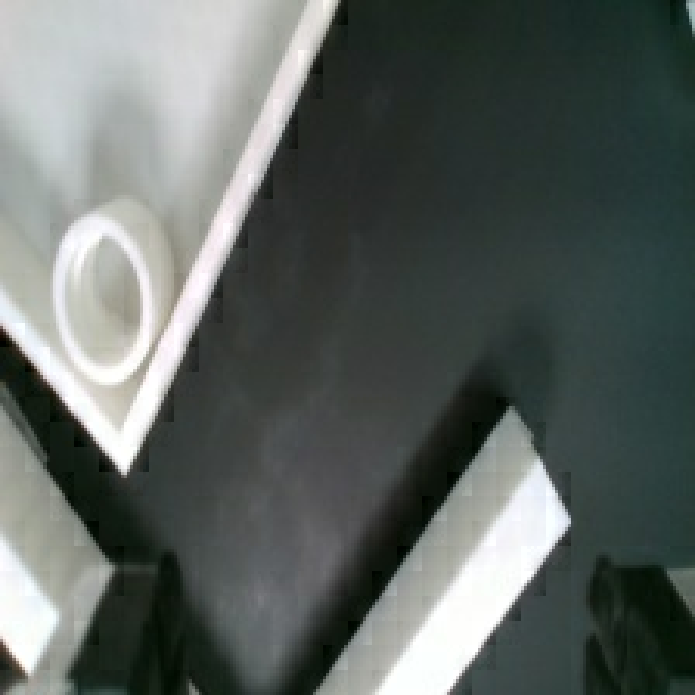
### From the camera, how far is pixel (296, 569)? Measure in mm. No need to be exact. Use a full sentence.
The camera's distance to pixel (296, 569) comes out to 212 millimetres.

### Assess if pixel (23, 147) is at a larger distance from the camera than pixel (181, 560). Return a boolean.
False

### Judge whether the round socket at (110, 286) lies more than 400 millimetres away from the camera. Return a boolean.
False

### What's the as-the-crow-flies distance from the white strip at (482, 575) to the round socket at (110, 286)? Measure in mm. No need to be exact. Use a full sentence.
The white strip at (482, 575) and the round socket at (110, 286) are 151 millimetres apart.

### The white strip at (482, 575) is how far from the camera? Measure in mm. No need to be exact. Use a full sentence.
The z-distance from the camera to the white strip at (482, 575) is 180 millimetres.

